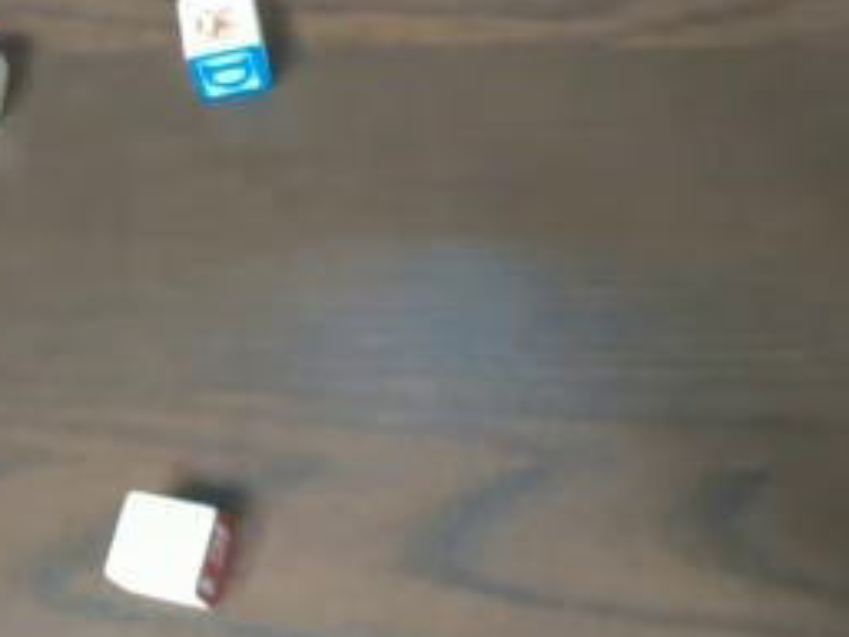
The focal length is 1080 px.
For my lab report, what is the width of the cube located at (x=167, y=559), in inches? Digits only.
1.5
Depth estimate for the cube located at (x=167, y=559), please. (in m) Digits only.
0.352
